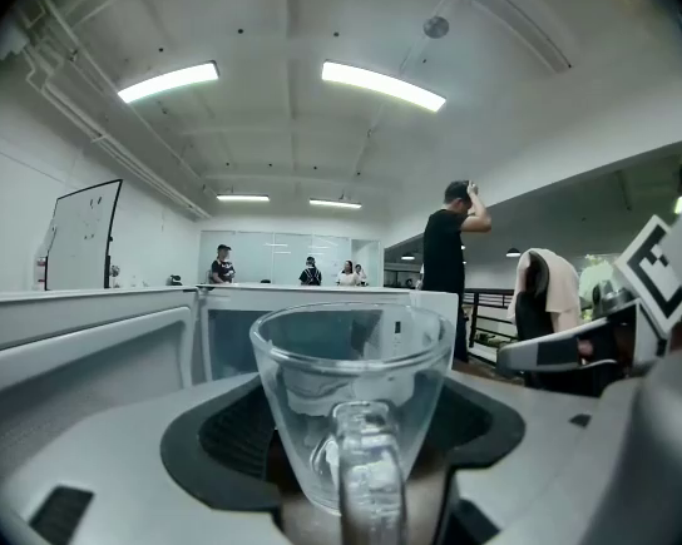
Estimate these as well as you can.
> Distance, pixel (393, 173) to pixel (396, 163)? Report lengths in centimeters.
That's roughly 41.9cm.
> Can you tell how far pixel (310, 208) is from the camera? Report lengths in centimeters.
The depth is 536.4cm.
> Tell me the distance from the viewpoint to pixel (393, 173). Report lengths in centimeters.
It's 431.1cm away.
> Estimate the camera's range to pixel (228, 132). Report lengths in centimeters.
286.7cm from the camera.
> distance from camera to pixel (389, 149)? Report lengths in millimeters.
Pixel (389, 149) sits about 3471mm away.
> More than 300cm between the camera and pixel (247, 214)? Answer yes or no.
yes
